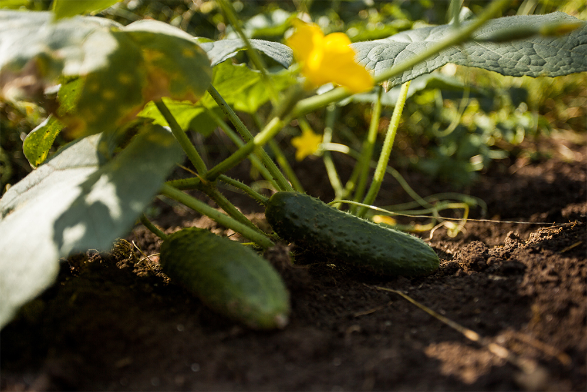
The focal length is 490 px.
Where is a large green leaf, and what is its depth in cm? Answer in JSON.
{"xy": [230, 89], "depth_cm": 39.0}
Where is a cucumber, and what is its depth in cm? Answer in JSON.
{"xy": [348, 236], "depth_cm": 29.4}
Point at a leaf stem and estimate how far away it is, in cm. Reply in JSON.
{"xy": [386, 150], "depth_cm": 35.0}
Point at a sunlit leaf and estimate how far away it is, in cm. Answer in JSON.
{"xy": [239, 45], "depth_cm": 28.4}
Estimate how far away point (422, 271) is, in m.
0.294
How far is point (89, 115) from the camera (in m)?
0.221
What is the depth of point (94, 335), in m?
0.228
